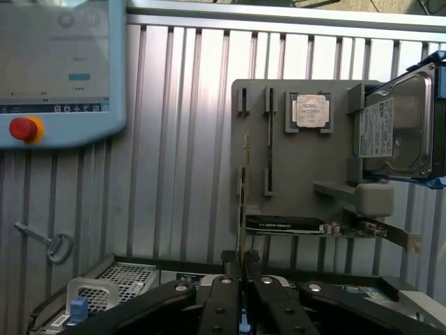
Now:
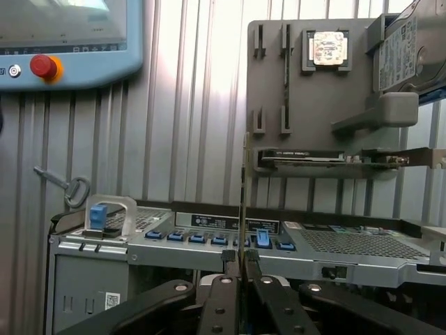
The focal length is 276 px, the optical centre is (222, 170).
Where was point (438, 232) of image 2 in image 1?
[413, 301]
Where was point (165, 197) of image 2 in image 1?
[150, 251]
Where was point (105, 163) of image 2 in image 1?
[88, 219]
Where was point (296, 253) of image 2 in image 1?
out of view
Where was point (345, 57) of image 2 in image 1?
[328, 120]
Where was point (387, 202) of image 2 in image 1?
[367, 257]
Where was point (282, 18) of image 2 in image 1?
[266, 77]
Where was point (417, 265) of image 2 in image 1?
out of view
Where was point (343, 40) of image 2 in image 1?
[325, 103]
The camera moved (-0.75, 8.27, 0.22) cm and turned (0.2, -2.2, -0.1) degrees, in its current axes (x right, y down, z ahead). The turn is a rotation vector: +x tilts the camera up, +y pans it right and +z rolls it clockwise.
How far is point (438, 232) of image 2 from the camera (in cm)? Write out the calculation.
Same point in image 1: (413, 301)
Lens distortion: small
Corrected for the turn = (413, 301) rotated by (-0.2, 2.2, 0.1) degrees = (429, 306)
Shift in y = 306 - 232 = 74 px
Pixels from centre = 306 - 170 = 136 px
Depth = (focal length × move down - pixels from centre × move ahead) / shift = (276 × 8.27 - 136 × 0.22) / 74 = (2282.52 - 29.92) / 74 = 2252.6 / 74 = 30.4 cm
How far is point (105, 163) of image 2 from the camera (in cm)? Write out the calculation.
Same point in image 1: (88, 219)
Lens distortion: small
Corrected for the turn = (88, 219) rotated by (-0.2, 2.2, 0.1) degrees = (101, 219)
Shift in y = 219 - 163 = 56 px
Pixels from centre = 219 - 170 = 49 px
Depth = (focal length × move down - pixels from centre × move ahead) / shift = (276 × 8.27 - 49 × 0.22) / 56 = (2282.52 - 10.78) / 56 = 2271.74 / 56 = 40.6 cm
